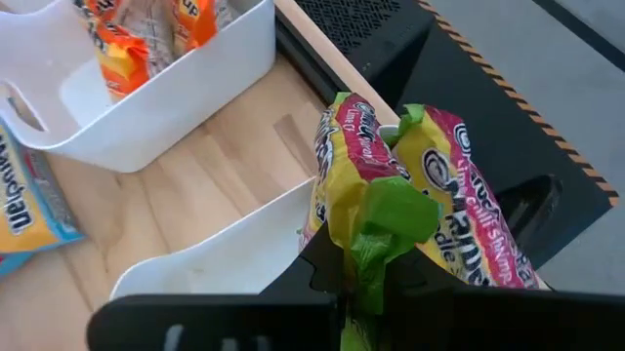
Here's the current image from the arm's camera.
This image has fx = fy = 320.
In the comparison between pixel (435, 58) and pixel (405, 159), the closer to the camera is pixel (405, 159).
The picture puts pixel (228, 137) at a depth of 27.5 cm.
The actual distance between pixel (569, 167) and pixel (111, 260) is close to 132.7 cm.
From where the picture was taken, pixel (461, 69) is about 118.6 cm away.
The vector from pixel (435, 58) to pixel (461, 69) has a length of 10.8 cm.
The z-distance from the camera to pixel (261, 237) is 24.0 cm.
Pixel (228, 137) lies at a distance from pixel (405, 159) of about 17.7 cm.
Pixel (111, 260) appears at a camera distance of 24.5 cm.
